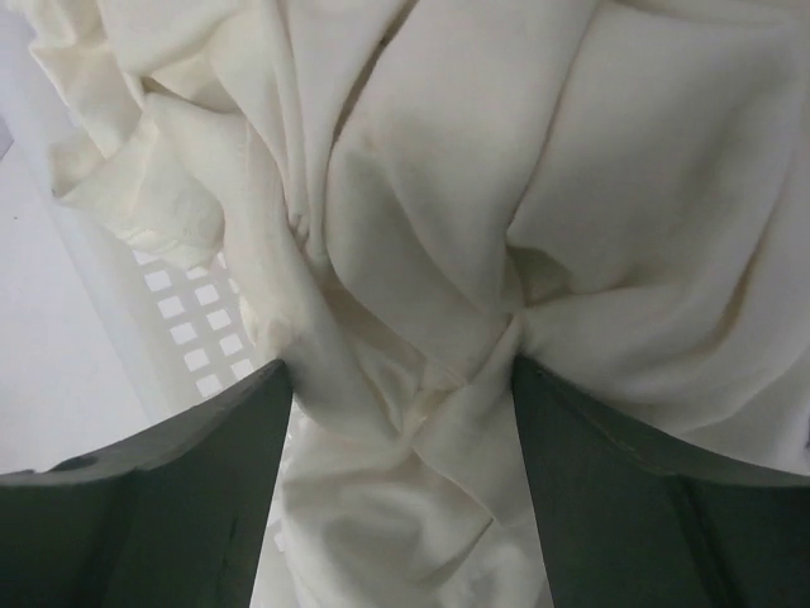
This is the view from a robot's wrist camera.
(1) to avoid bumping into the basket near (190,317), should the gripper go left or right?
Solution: Right
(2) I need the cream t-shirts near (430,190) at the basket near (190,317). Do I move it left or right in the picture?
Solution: Left
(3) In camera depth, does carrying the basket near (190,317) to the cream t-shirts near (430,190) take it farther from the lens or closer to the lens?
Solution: Closer
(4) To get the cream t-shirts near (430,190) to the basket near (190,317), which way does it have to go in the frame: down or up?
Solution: Down
